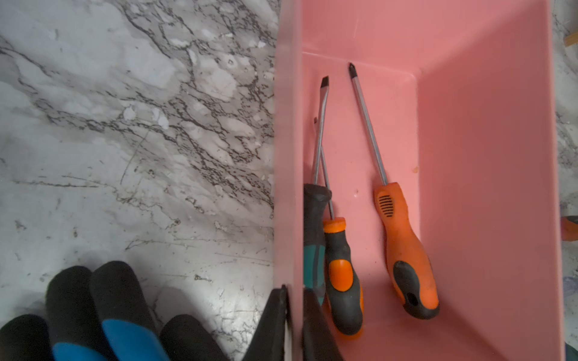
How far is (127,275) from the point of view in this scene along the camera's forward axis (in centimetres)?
10.9

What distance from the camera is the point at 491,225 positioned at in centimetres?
13.8

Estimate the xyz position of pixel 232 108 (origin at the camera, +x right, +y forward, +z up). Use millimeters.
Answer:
(-43, 147, 52)

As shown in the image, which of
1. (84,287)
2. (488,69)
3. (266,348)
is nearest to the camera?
(266,348)

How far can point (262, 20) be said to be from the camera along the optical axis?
155 mm

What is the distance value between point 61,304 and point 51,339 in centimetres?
1.3

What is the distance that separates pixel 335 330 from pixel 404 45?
0.21 meters

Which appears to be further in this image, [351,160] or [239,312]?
[351,160]

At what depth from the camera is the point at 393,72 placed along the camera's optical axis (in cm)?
18.0

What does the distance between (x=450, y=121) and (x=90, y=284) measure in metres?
0.26

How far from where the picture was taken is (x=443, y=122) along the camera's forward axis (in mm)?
167

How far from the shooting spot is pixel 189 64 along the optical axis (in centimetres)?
14.0

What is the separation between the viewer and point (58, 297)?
0.10 metres

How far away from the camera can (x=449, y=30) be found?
0.458 feet

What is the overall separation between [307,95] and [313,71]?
0.02 metres

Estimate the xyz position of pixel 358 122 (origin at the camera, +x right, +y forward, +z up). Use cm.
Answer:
(5.8, 17.4, 5.0)

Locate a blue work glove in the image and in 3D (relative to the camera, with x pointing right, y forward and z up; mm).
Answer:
(94, 312), at (-105, 107, -63)
